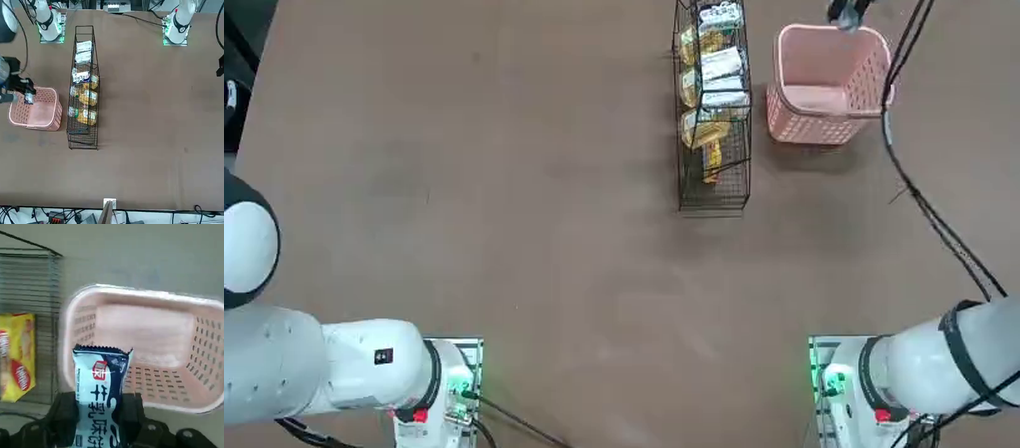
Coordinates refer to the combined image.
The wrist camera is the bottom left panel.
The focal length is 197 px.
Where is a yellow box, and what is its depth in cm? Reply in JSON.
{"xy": [15, 356], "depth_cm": 44.6}
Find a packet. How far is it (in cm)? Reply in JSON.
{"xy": [100, 392], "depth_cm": 11.9}
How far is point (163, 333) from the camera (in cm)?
47.7
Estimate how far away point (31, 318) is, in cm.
47.9
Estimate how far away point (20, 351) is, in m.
0.456
